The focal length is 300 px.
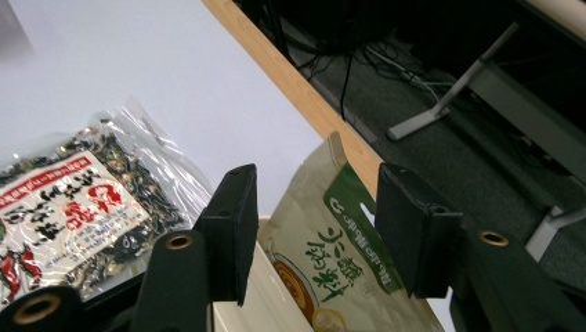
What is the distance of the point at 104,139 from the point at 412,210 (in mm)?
335

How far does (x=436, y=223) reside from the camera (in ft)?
0.229

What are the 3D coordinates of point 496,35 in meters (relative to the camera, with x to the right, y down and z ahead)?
(1.105, -0.707, 1.611)

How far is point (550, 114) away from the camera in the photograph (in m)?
1.312

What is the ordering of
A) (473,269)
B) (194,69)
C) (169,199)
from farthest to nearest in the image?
(194,69) > (169,199) > (473,269)

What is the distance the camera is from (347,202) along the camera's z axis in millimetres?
183

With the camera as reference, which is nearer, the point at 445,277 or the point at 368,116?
the point at 445,277

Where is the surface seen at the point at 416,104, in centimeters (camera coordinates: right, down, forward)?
(71.2, -35.3, 171.8)

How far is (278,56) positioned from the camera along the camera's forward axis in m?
0.521

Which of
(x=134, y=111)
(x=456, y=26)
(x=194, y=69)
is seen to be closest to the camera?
(x=134, y=111)

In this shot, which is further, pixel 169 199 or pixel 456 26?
pixel 456 26

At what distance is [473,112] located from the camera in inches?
72.34

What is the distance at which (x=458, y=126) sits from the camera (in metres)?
1.711

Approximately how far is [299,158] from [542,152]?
6.373 feet

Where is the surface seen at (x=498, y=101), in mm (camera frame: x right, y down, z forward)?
(983, -308, 1425)

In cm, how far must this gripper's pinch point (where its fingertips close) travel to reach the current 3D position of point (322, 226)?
9.5

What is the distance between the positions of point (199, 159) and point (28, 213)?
159 millimetres

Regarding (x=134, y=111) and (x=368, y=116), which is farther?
(x=368, y=116)

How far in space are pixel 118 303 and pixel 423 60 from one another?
7.344ft

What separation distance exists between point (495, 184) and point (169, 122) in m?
1.670

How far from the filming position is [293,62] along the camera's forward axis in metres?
1.602

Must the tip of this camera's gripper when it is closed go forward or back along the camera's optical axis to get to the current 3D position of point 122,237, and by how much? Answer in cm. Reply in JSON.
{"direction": "forward", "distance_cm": 15.4}

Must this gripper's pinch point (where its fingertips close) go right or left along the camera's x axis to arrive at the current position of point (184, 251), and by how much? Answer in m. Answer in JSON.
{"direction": "left", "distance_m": 0.031}

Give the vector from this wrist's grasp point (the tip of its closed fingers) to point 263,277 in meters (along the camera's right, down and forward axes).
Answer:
(-0.037, 0.100, 0.175)

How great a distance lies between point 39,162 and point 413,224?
33.8cm

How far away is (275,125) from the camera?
412 mm

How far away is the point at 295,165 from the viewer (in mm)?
384
